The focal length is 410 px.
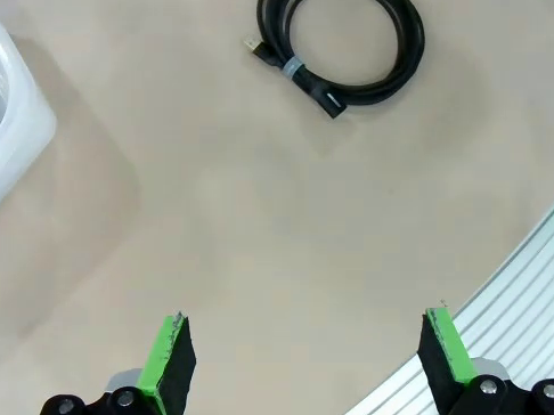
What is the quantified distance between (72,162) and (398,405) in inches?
20.57

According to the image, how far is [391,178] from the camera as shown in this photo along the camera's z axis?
370mm

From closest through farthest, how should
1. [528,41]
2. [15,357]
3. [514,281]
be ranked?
[15,357]
[528,41]
[514,281]

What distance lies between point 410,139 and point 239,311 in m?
0.224

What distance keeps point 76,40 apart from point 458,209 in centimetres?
40.3

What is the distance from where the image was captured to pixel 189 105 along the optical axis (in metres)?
0.349

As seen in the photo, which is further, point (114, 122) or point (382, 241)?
point (382, 241)

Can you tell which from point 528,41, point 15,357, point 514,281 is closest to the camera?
point 15,357

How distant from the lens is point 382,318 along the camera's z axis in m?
0.374

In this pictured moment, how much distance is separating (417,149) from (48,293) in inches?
14.69

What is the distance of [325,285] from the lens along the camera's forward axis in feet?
1.203

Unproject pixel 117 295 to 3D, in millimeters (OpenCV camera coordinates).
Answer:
(-143, 79, 347)

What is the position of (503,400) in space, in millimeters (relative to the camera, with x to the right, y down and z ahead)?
(55, 49, 84)

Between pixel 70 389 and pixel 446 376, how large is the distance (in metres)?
0.372

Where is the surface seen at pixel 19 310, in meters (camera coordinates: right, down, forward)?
(-0.249, 0.098, 0.336)

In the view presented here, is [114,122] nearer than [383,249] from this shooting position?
Yes

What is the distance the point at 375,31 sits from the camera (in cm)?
36.4

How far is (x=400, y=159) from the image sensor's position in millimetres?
371

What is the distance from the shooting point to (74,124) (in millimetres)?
338

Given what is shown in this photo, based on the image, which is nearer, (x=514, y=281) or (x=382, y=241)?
(x=382, y=241)

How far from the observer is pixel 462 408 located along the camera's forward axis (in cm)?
8.2

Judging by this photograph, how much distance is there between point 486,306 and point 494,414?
54.0 centimetres

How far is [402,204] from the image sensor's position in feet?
1.221
